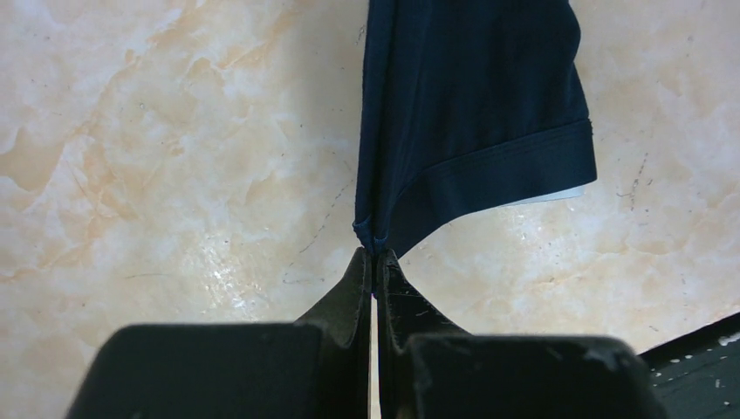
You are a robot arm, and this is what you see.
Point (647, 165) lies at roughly 20.7 cm from the camera.
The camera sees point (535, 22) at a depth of 19.0 cm.
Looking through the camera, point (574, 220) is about 20.9 cm away.
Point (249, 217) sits 20.5 cm from the camera.
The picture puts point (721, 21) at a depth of 19.9 cm.
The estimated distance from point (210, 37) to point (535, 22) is 16.7 cm.
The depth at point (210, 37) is 19.5 cm.
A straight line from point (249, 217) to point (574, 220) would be 18.0 cm long.
